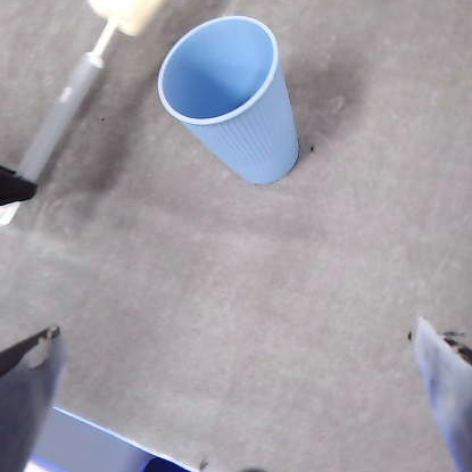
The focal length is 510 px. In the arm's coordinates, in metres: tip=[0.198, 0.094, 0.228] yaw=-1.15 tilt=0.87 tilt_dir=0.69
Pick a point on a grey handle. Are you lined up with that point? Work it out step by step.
Grey handle: pixel (63, 112)
Spot straight below the gripper: (346, 433)
Error right in the picture ≈ -0.240 m
Error up in the picture ≈ 0.289 m
Picture right, in the arm's axes = (cos(yaw), sin(yaw)) = (cos(-1.15), sin(-1.15)) = (0.408, -0.913)
Picture up, in the arm's axes = (-sin(yaw), cos(yaw)) = (0.913, 0.408)
Move = error right * picture right + error up * picture up = -0.240 * (0.408, -0.913) + 0.289 * (0.913, 0.408) = (0.166, 0.337) m
Target = tip + move = (0.198, 0.094) + (0.166, 0.337) = (0.364, 0.431) m
Distance to move = sqrt(0.166^2 + 0.337^2) = 0.376 m
Lined up (within 0.02 m)? 0.376 >= 0.02, so no
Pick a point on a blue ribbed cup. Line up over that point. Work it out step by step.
Blue ribbed cup: pixel (222, 84)
Spot straight below the gripper: (346, 433)
Error right in the picture ≈ -0.066 m
Error up in the picture ≈ 0.242 m
Picture right, in the arm's axes = (cos(yaw), sin(yaw)) = (cos(-1.15), sin(-1.15)) = (0.408, -0.913)
Picture up, in the arm's axes = (-sin(yaw), cos(yaw)) = (0.913, 0.408)
Move = error right * picture right + error up * picture up = -0.066 * (0.408, -0.913) + 0.242 * (0.913, 0.408) = (0.194, 0.159) m
Target = tip + move = (0.198, 0.094) + (0.194, 0.159) = (0.392, 0.253) m
Distance to move = sqrt(0.194^2 + 0.159^2) = 0.251 m
Lined up before moving (within 0.02 m)? 0.251 >= 0.02, so no
